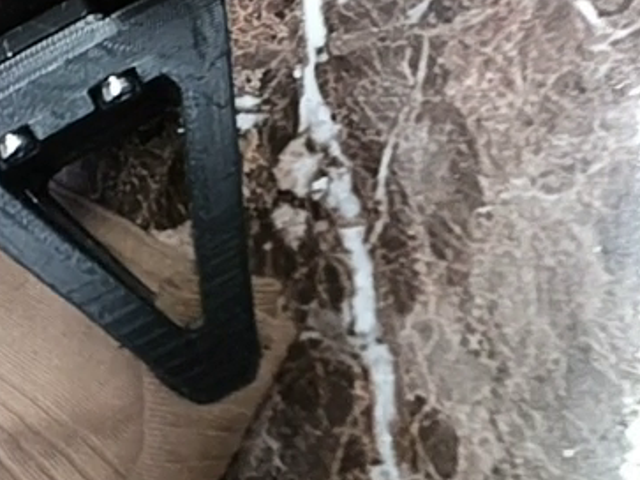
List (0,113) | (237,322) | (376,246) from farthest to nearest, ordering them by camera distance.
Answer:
(376,246) → (237,322) → (0,113)

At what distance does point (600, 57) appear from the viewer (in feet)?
0.430

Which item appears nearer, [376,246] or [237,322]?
[237,322]

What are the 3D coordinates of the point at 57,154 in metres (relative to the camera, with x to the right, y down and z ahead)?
(-0.049, -0.016, 0.106)

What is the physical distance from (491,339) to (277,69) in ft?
0.280

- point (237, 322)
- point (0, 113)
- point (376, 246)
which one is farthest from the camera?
point (376, 246)

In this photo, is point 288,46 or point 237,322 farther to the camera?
point 288,46

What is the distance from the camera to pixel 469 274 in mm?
130

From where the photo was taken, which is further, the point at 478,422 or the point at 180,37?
the point at 478,422

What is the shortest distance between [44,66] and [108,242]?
2.36 inches

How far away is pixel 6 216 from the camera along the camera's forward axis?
0.318 feet

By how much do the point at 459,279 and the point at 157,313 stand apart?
0.064 m

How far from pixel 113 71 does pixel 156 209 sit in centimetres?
6.1

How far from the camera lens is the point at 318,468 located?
129 millimetres

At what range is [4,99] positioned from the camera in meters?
0.092

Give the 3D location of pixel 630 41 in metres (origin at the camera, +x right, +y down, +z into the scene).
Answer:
(0.077, -0.047, 0.130)

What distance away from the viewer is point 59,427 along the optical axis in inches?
5.37

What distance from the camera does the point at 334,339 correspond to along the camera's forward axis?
0.134 metres

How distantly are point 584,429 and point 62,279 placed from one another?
10.9cm

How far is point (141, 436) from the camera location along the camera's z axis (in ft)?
0.421

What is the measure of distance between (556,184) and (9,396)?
14.6 cm

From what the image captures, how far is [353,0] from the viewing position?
152mm

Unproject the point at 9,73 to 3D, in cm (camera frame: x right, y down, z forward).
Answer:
(-5.2, -2.9, 9.1)
